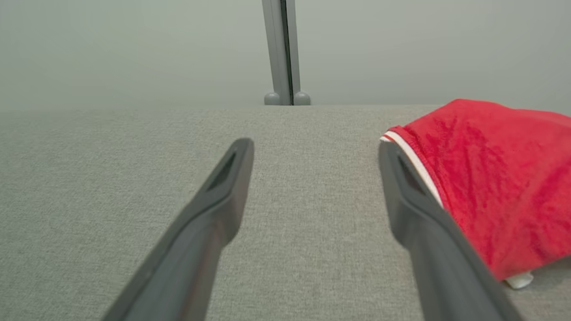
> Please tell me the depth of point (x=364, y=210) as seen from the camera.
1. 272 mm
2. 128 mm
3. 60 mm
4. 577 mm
1.
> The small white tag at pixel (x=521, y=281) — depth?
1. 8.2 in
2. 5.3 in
1.
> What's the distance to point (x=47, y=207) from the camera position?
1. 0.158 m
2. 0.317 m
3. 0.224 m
2.
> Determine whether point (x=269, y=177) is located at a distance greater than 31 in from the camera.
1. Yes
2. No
2.
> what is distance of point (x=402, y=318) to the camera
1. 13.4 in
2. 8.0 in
2.
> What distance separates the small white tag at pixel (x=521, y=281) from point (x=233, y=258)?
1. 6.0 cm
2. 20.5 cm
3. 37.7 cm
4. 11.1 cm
2.
